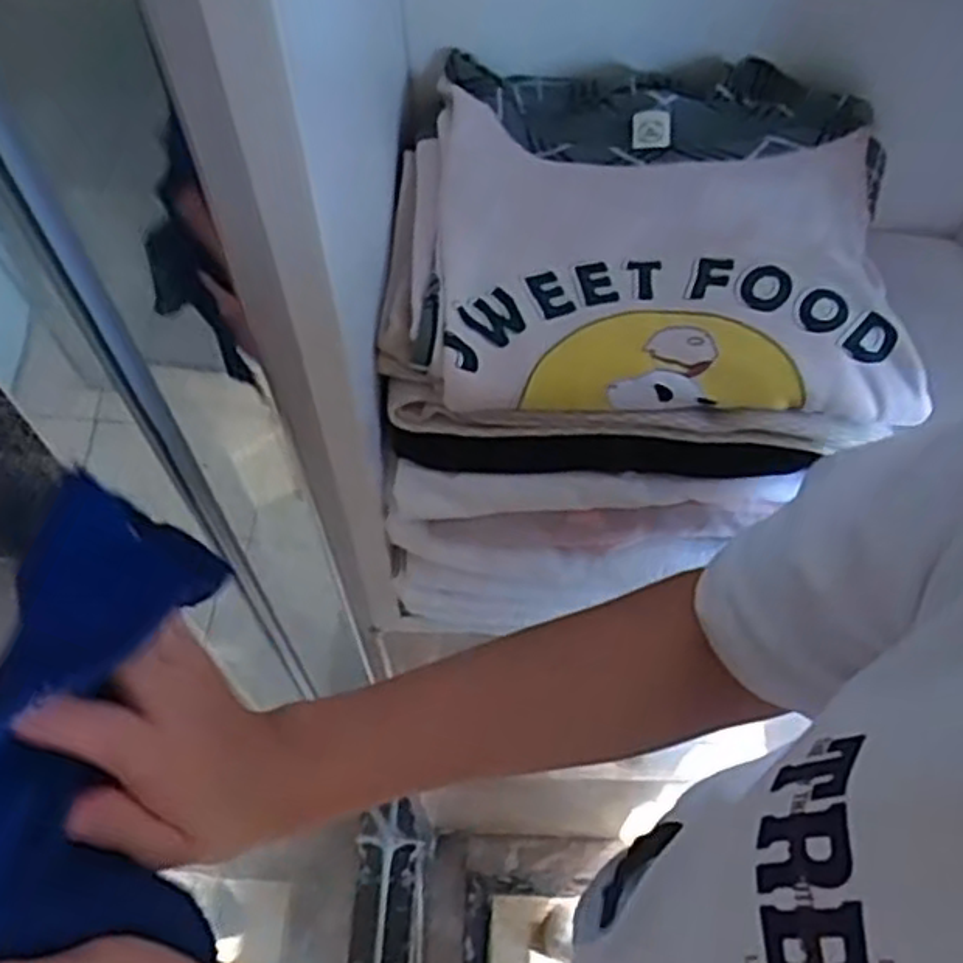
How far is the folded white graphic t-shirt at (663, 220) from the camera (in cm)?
49.5
